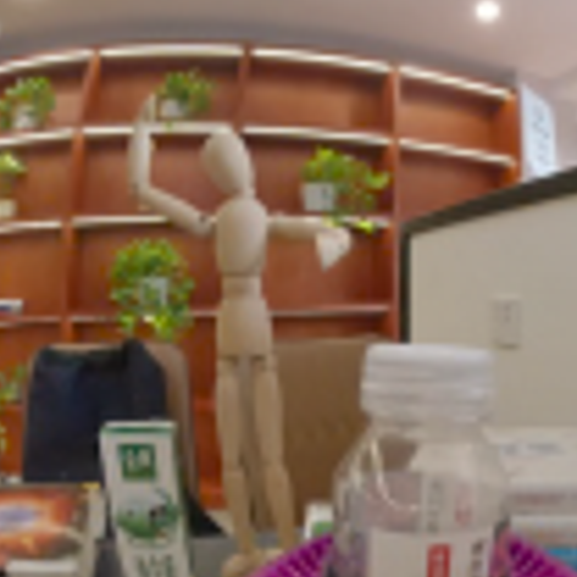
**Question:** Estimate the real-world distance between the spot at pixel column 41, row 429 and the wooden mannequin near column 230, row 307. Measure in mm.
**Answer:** roughly 757 mm

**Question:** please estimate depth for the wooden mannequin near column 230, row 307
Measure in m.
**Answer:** roughly 0.317 m

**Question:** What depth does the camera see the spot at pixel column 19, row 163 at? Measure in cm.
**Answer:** roughly 211.0 cm

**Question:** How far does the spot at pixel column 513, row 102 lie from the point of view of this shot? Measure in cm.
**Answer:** roughly 251.9 cm

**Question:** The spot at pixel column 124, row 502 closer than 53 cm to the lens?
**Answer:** yes

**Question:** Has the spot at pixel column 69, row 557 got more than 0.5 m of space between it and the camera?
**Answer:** no

